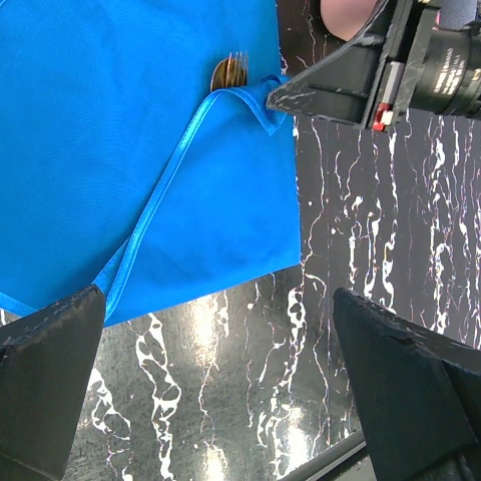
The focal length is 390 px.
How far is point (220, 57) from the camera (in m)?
0.330
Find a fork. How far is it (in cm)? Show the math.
Position in the image: (231, 69)
Endpoints: (229, 55), (229, 87)
Size in the image = 87 - 55 = 32 px
Real size ≈ 2.6 cm
Depth = focal length × real size / size in the image = 390 × 2.6 / 32 = 31.7 cm
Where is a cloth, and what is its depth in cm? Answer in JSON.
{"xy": [65, 170], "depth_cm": 26.3}
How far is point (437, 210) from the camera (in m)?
0.572
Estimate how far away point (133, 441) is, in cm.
30.9
